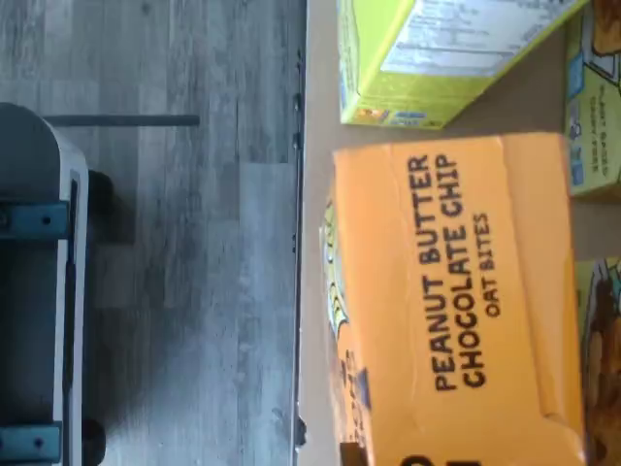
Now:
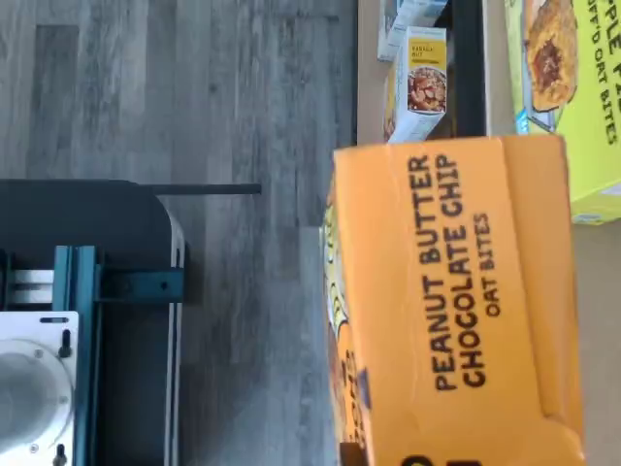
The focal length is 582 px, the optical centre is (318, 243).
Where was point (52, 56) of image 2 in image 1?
out of view
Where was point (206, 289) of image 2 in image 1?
[138, 229]
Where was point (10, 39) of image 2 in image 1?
out of view
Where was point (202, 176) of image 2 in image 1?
[133, 106]
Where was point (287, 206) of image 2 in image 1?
[227, 140]
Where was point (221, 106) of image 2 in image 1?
[155, 28]
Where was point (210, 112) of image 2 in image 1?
[142, 34]
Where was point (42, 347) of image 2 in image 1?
out of view
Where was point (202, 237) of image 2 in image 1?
[134, 173]
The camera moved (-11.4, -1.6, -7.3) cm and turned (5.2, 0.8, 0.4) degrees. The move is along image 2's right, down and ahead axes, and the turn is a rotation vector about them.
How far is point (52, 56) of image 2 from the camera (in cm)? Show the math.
In image 1: out of view, so can't triangulate
Depth ≈ 112.2 cm
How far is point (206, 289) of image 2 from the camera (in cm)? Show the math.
In image 1: (138, 229)
Lens distortion: small
Corrected for the turn = (138, 229) rotated by (-5.2, -0.8, -0.4) degrees = (129, 283)
Disparity in x = 129 − 206 = -77 px
Pixels from centre = 129 − 318 = -189 px
Depth = (focal length × move right − pixels from centre × move ahead) / disparity = (582 × (-11.4) − (-189) × (-7.3)) / (-77) = (-6634.8 − 1379.7) / (-77) = -8014.5 / (-77) = 104.1 cm
